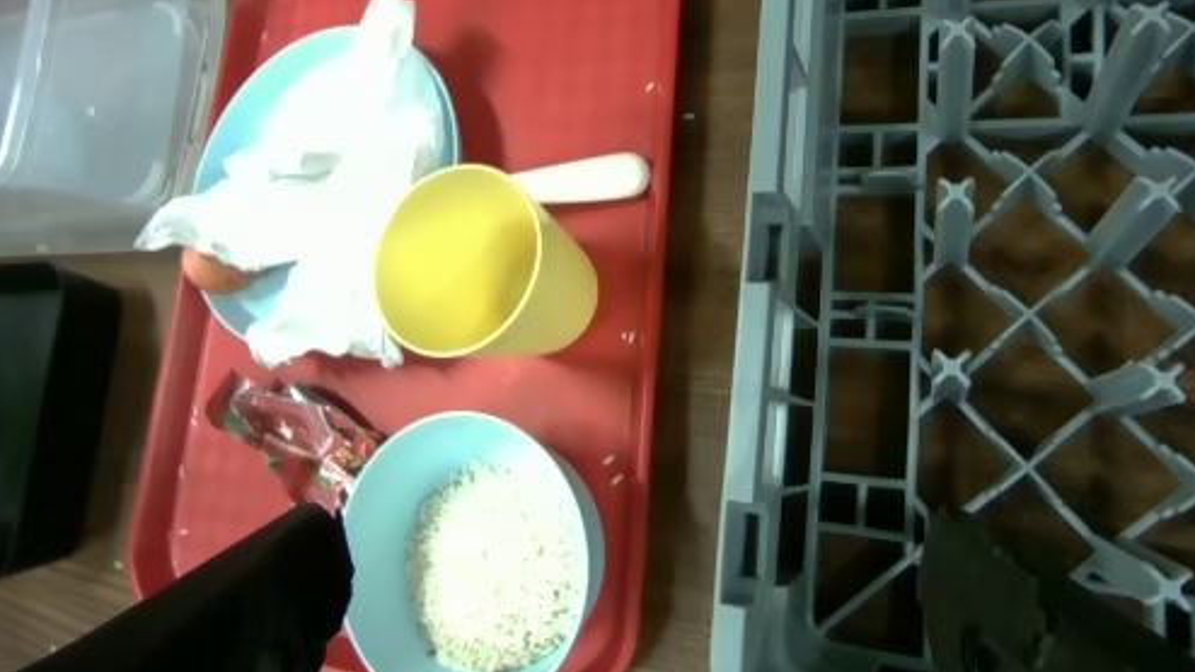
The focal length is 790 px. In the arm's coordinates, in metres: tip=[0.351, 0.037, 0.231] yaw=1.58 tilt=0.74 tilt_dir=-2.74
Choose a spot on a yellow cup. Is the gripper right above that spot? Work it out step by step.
Yellow cup: at (482, 276)
Going straight down, the gripper lands at: (825, 486)
Error right in the image: about -0.148 m
Error up in the image: about 0.090 m
Image right, in the arm's axes = (cos(yaw), sin(yaw)) = (cos(1.58), sin(1.58)) = (-0.009, 1.000)
Image up, in the arm's axes = (-sin(yaw), cos(yaw)) = (-1.000, -0.009)
Move = error right * image right + error up * image up = -0.148 * (-0.009, 1.000) + 0.090 * (-1.000, -0.009) = (-0.089, -0.149) m
Goal = tip + move = (0.351, 0.037) + (-0.089, -0.149) = (0.262, -0.112) m
Length of the move = sqrt((-0.089)^2 + (-0.149)^2) = 0.174 m
Lined up (within 0.02 m)? 0.174 >= 0.02, so no
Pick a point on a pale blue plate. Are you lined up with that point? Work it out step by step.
Pale blue plate: at (262, 80)
Going straight down, the gripper lands at: (825, 486)
Error right in the image: about -0.313 m
Error up in the image: about 0.223 m
Image right, in the arm's axes = (cos(yaw), sin(yaw)) = (cos(1.58), sin(1.58)) = (-0.009, 1.000)
Image up, in the arm's axes = (-sin(yaw), cos(yaw)) = (-1.000, -0.009)
Move = error right * image right + error up * image up = -0.313 * (-0.009, 1.000) + 0.223 * (-1.000, -0.009) = (-0.220, -0.315) m
Goal = tip + move = (0.351, 0.037) + (-0.220, -0.315) = (0.131, -0.278) m
Length of the move = sqrt((-0.220)^2 + (-0.315)^2) = 0.384 m
Lined up (within 0.02 m)? 0.384 >= 0.02, so no
